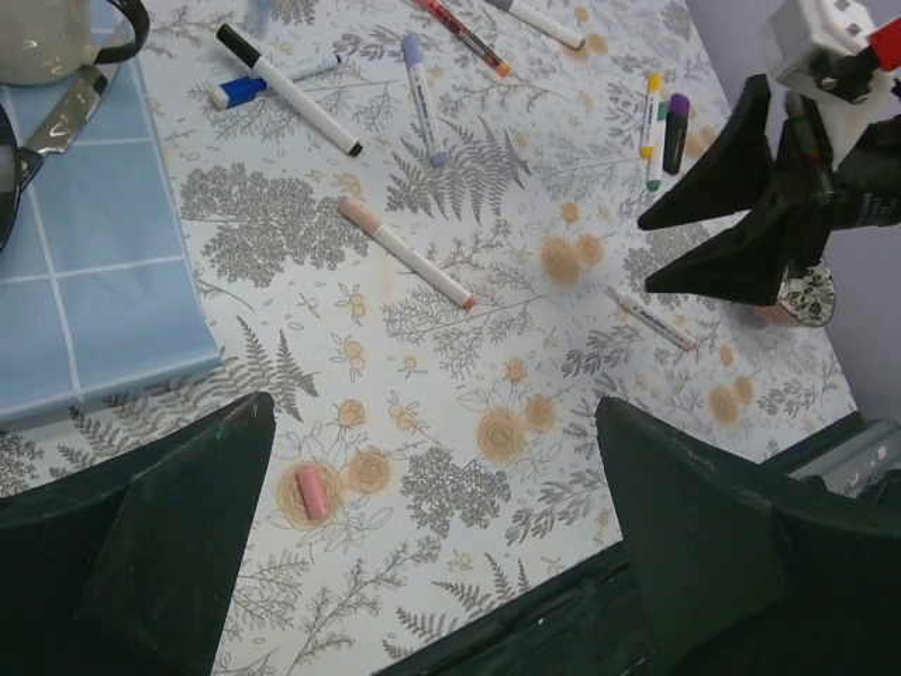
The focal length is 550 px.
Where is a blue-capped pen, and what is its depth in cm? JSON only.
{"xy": [242, 90], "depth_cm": 38.3}
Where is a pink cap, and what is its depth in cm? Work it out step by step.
Location: (355, 211)
Edges: (342, 202), (376, 229)
Apparent span = √((376 − 342)² + (229 − 202)²) = 43 px
Real span ≈ 3.1 cm
Depth = focal length × real span ÷ apparent span = 550 × 3.1 ÷ 43 = 39.7 cm
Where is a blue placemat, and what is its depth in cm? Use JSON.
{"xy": [102, 317], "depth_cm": 31.2}
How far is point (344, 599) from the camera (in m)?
0.33
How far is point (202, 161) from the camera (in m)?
0.37
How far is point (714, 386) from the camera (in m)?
0.53
